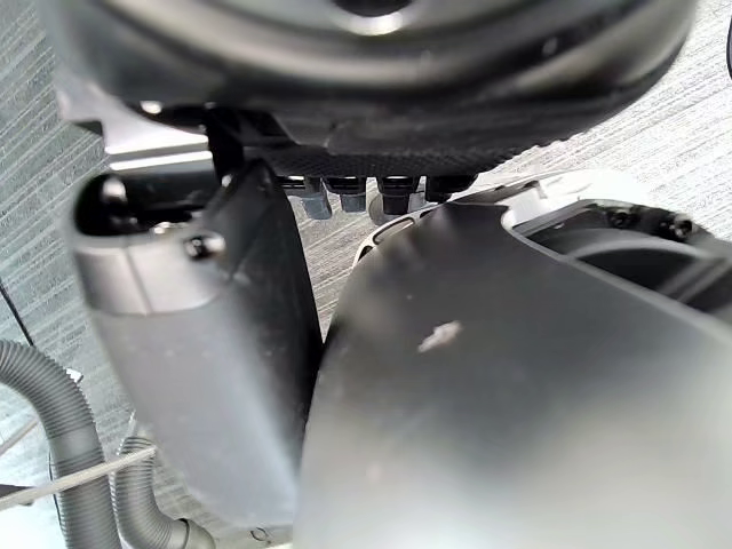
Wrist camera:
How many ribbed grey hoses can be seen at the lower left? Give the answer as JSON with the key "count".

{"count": 2}

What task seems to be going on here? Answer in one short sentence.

It isn't clear what the task is, as the view is mostly filled by dark machine parts above a grey patterned floor.

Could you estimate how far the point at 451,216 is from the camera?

124 millimetres

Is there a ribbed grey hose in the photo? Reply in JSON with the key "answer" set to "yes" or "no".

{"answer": "yes"}

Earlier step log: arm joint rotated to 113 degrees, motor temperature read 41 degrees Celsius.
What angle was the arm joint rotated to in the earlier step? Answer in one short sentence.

The arm joint was rotated to 113 degrees.

